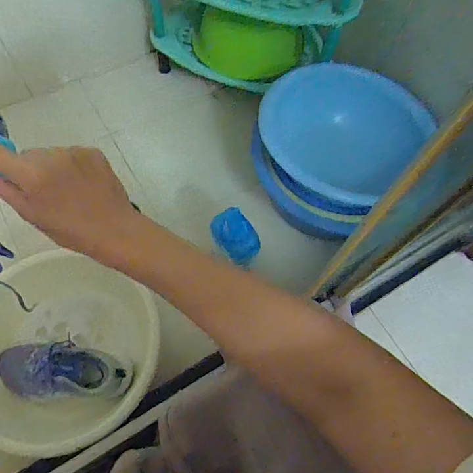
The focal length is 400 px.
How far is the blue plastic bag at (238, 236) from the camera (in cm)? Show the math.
Opposite edges: (218, 214), (253, 259)
True size: about 10.6 cm
Apparent size = sqrt((253 - 218)^2 + (259 - 214)^2) = 57 px
Depth = focal length * true size / apparent size = 400 * 10.6 / 57 = 74.4 cm
